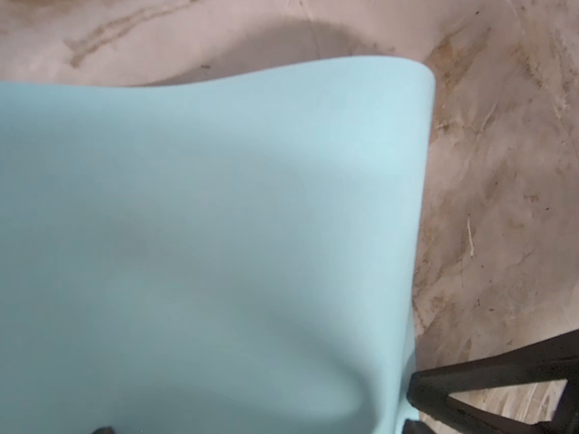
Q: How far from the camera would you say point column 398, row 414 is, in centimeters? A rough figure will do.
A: Point column 398, row 414 sits about 15 centimeters away.
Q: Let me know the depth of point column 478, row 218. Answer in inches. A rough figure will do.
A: About 7 inches.
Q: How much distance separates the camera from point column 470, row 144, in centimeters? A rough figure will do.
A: The depth is 18 centimeters.
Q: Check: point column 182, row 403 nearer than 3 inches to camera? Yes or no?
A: no
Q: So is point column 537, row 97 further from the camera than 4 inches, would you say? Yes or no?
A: yes
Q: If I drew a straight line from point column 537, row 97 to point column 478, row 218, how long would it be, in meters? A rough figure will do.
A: Looks like 0.08 meters.
